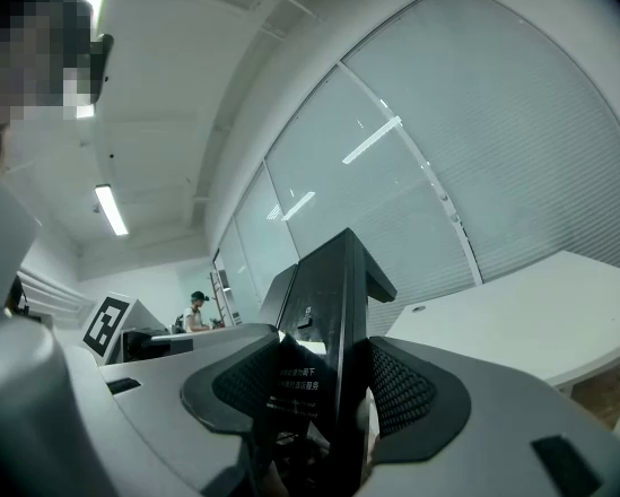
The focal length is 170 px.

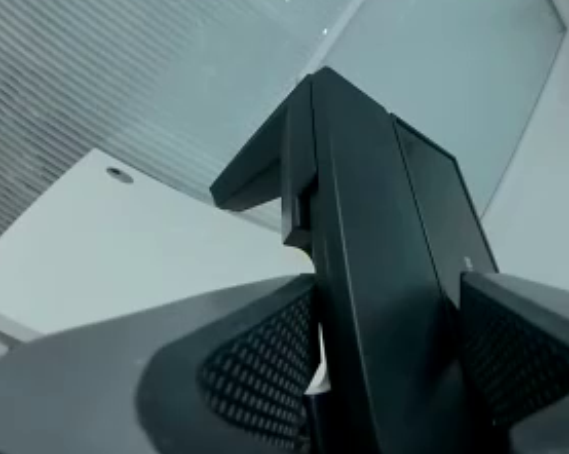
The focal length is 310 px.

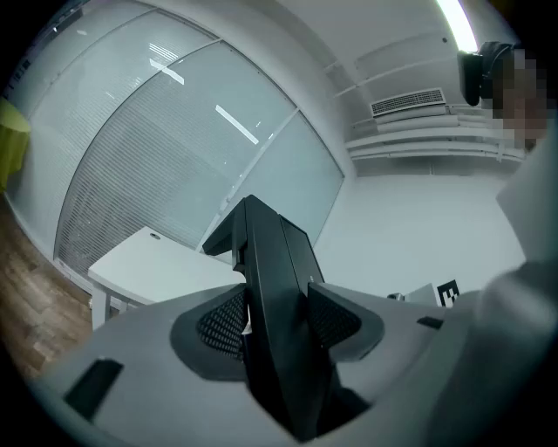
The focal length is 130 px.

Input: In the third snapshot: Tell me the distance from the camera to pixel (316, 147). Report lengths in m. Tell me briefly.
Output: 1.37 meters from the camera.
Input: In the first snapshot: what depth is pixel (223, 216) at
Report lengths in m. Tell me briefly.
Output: Depth: 2.61 meters.
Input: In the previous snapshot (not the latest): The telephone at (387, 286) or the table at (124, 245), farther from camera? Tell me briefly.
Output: The table, by depth.
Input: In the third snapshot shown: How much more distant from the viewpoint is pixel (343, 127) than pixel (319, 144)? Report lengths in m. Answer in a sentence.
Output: Pixel (343, 127) is farther by 0.22 meters.
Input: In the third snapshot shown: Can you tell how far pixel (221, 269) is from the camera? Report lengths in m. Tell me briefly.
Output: Depth: 0.85 meters.
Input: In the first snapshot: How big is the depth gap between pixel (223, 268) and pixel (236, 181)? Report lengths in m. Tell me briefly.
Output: Close to 0.88 meters.
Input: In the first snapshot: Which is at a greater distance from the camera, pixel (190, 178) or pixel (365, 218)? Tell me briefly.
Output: Pixel (190, 178), I'd say.
